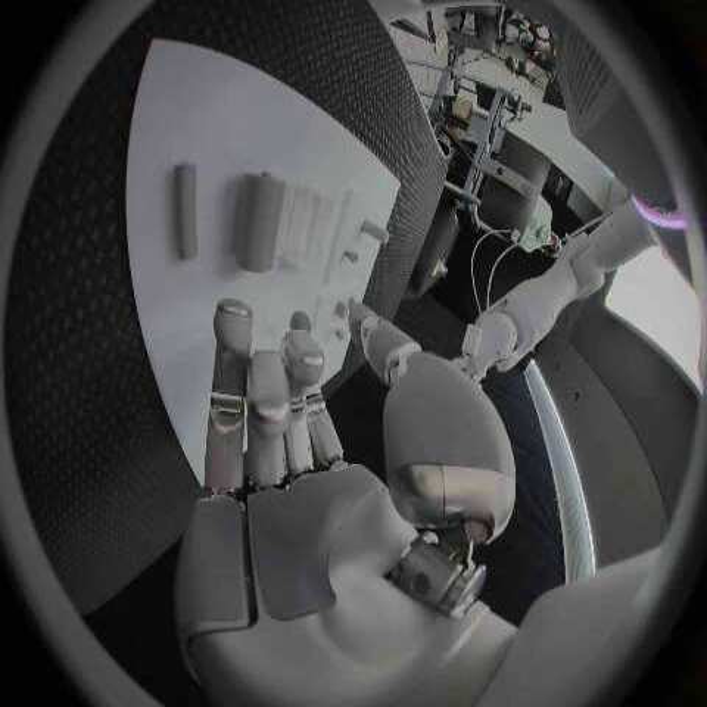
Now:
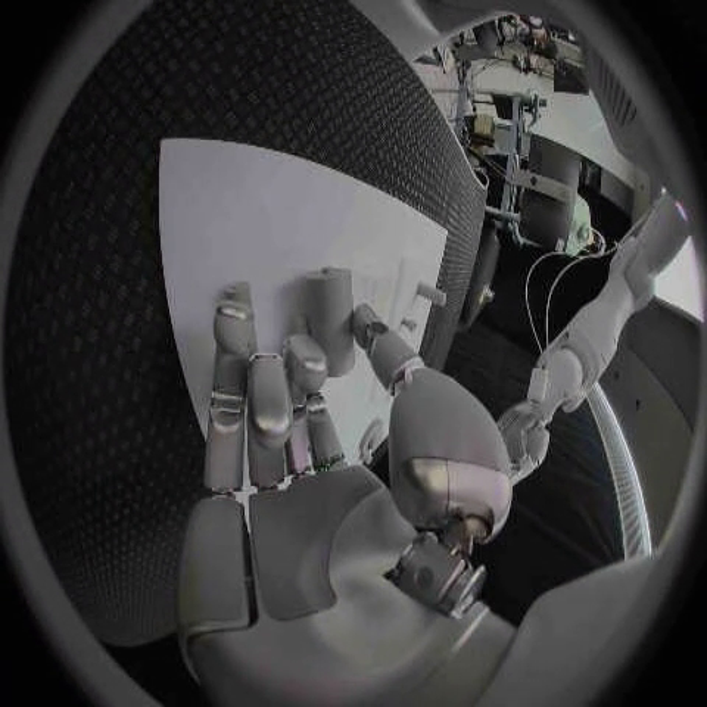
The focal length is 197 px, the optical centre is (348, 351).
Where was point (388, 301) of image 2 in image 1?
[330, 225]
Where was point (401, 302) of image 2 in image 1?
[345, 232]
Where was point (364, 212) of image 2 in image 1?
[318, 137]
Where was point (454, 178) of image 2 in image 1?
[414, 137]
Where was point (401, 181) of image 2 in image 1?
[360, 122]
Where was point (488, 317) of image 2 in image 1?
[439, 292]
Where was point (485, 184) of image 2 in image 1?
[446, 154]
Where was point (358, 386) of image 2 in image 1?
[300, 307]
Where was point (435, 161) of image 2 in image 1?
[396, 114]
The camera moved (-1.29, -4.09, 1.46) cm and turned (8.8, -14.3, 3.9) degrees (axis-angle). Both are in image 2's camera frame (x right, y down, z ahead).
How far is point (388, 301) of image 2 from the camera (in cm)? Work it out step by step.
In image 1: (330, 225)
Lens distortion: too large to triangulate
Depth ≈ 22.9 cm
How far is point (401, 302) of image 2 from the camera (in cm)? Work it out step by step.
In image 1: (345, 232)
Lens distortion: too large to triangulate
Depth ≈ 24.6 cm
